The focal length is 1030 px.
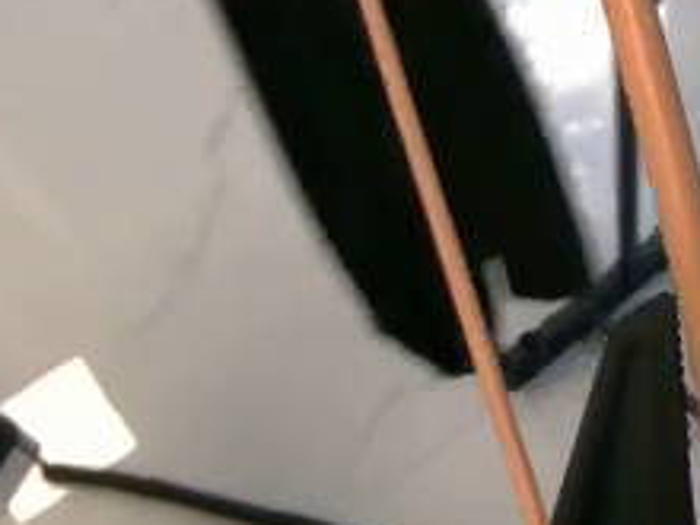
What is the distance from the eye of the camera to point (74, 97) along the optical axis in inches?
62.75

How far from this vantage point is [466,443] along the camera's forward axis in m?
1.180

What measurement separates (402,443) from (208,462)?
227mm

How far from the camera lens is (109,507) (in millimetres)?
1259

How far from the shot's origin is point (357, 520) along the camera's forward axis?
1167mm

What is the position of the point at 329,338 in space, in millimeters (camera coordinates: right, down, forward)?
(-20, 94, 1296)

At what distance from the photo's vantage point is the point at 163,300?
1.382 meters

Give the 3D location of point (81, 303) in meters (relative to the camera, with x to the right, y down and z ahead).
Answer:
(-0.326, 0.056, 1.410)

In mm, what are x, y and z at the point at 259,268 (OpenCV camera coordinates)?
(-107, 10, 1372)

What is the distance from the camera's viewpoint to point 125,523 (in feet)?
4.080

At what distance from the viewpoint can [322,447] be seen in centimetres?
122.4

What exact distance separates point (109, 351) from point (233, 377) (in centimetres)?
16.6

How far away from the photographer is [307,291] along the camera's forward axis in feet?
4.390

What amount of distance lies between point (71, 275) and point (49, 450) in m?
0.238

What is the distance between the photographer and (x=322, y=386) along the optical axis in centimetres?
126.4
